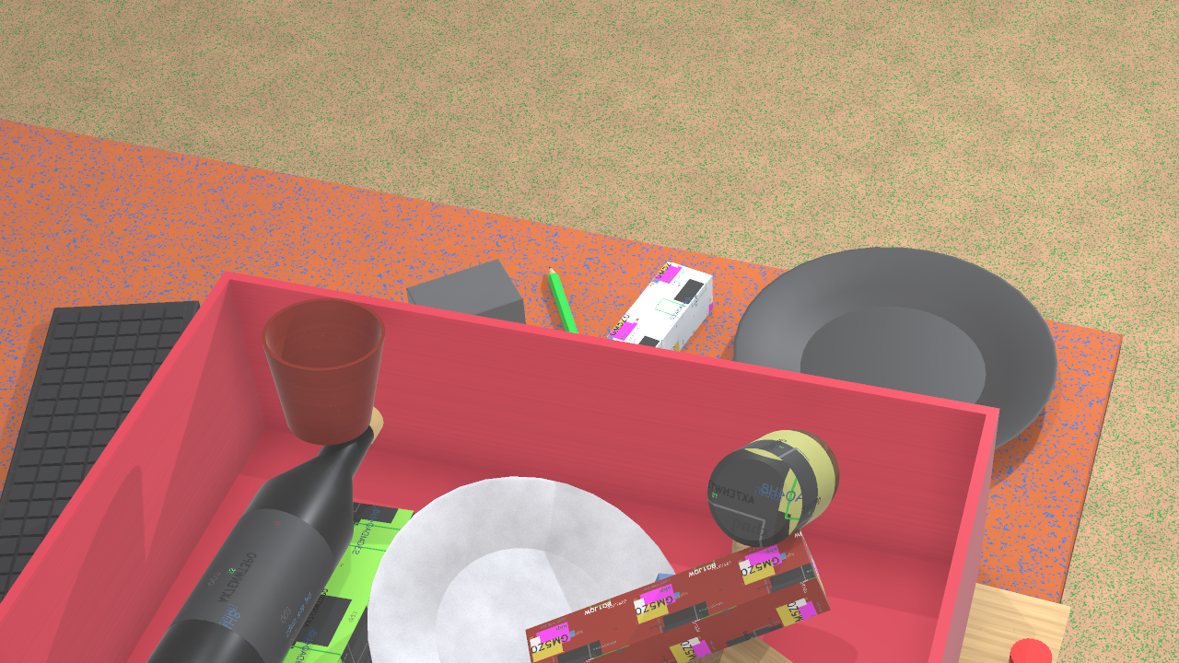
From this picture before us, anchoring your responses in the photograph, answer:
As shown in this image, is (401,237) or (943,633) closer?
(943,633)

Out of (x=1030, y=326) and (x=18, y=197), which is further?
(x=18, y=197)

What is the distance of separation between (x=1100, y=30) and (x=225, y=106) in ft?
4.462

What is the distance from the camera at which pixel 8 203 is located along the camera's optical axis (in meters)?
1.857

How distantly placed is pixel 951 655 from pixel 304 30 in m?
2.086

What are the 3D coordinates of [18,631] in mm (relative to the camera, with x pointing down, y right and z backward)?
(199, -379, -1283)

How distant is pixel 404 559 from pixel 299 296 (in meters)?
0.254

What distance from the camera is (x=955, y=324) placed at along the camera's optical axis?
1.653 m

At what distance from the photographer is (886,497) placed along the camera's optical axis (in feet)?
4.703

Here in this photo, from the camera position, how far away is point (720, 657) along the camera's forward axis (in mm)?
1289

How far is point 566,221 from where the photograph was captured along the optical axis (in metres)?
2.731

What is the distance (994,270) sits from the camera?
8.546ft

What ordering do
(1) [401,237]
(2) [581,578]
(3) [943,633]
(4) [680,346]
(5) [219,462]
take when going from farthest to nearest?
(1) [401,237], (4) [680,346], (5) [219,462], (2) [581,578], (3) [943,633]

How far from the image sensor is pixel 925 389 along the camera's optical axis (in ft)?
5.246

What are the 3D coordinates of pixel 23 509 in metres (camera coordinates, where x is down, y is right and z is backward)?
(0.142, -0.451, -1.540)

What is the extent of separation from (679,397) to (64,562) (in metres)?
0.453

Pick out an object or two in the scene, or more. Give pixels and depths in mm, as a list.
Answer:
- bottle (272,564): 1300 mm
- box (690,610): 1277 mm

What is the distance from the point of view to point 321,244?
1.786 meters
